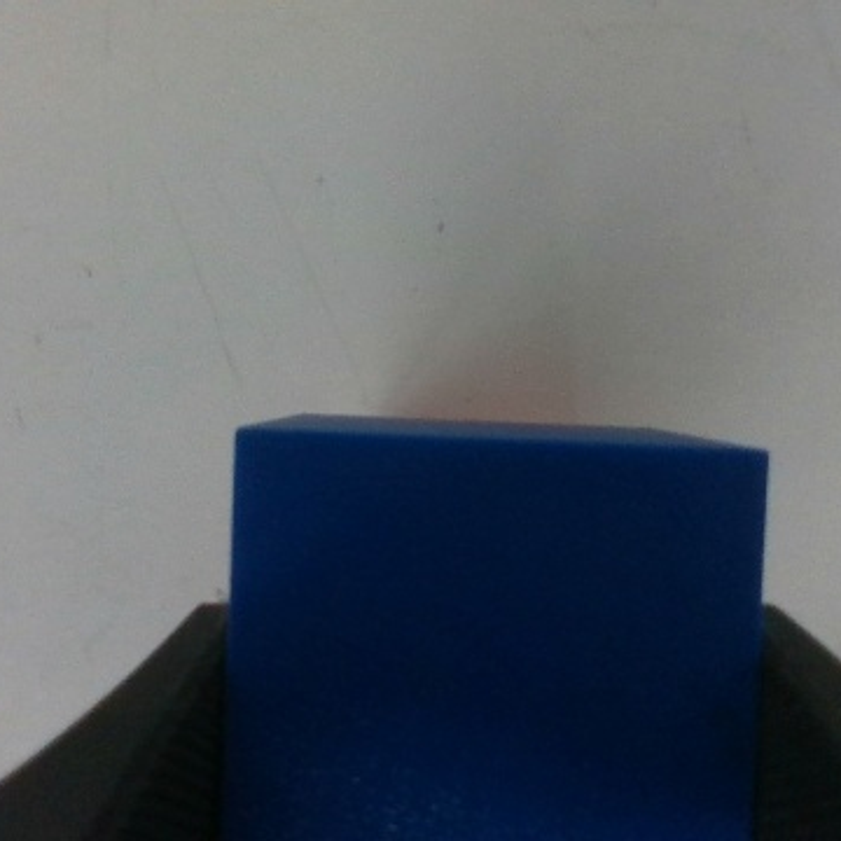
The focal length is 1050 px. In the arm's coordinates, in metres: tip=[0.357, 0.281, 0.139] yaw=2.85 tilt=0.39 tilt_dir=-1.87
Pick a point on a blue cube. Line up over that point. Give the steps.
Blue cube: pixel (498, 620)
Spot straight below the gripper: (465, 710)
Gap right in the picture ~ 0.003 m
Gap up in the picture ~ 0.012 m
Picture right, in the arm's axes = (cos(yaw), sin(yaw)) = (cos(2.85), sin(2.85)) = (-0.958, 0.287)
Picture up, in the arm's axes = (-sin(yaw), cos(yaw)) = (-0.287, -0.958)
Move = gap right * picture right + gap up * picture up = 0.003 * (-0.958, 0.287) + 0.012 * (-0.287, -0.958) = (-0.006, -0.011) m
Target = tip + move = (0.357, 0.281) + (-0.006, -0.011) = (0.351, 0.270) m
Length of the move = sqrt((-0.006)**2 + (-0.011)**2) = 0.013 m
Lined up already (within 0.02 m)? 0.013 < 0.02, so yes
